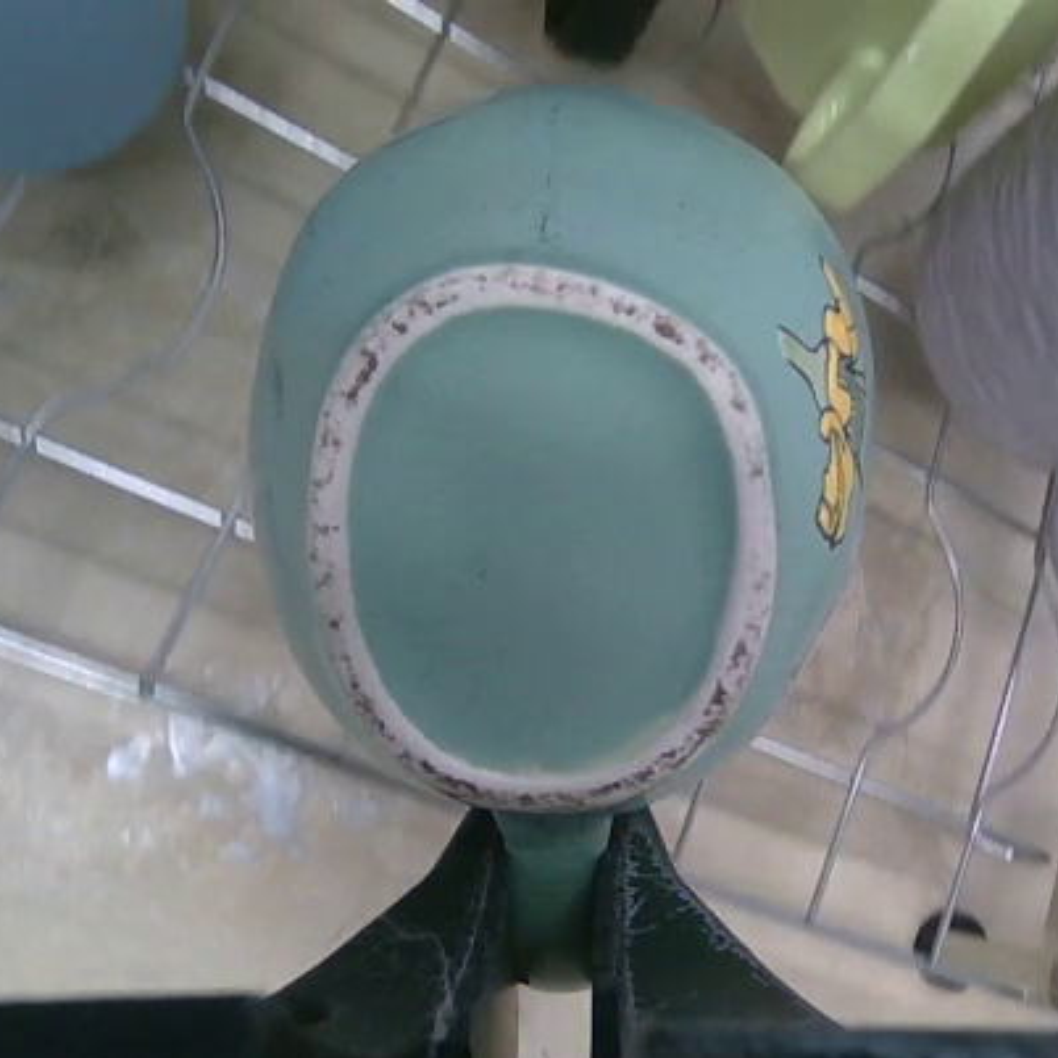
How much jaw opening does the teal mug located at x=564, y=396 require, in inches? Something like 2.7 inches.
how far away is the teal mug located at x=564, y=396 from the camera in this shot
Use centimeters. Roughly 8.9 centimeters from the viewpoint.
